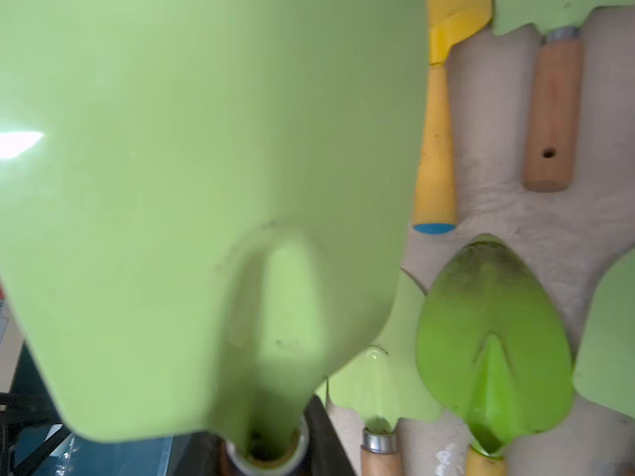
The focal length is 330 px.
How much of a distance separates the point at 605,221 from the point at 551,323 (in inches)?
2.39

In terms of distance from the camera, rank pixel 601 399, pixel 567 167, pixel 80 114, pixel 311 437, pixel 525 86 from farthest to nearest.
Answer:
pixel 525 86 → pixel 567 167 → pixel 601 399 → pixel 311 437 → pixel 80 114

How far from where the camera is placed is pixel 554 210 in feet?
0.72

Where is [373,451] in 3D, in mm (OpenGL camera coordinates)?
(32, -119, -205)

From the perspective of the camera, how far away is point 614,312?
0.628 ft

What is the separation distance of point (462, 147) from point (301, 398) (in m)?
0.22

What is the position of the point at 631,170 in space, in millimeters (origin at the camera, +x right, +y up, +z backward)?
(166, 34, -208)

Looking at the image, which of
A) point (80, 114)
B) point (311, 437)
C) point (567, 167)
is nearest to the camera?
point (80, 114)

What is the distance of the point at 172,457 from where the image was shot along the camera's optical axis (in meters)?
0.28

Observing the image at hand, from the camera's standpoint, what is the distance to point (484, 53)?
25.5 cm

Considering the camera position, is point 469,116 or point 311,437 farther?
point 469,116

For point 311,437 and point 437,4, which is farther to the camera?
point 437,4

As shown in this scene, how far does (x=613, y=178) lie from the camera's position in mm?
211

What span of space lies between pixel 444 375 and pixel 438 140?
132mm

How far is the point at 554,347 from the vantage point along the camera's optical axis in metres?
0.19

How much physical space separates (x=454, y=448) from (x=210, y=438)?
0.19 meters

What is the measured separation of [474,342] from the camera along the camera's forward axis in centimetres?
19.5

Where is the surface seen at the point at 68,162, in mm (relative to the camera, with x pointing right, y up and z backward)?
(-30, 9, -35)

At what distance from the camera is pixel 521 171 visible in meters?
0.23

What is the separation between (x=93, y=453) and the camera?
324 mm

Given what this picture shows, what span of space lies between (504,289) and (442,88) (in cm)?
12.4

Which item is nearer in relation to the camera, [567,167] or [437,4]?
[567,167]

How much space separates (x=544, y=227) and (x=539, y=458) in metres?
0.12
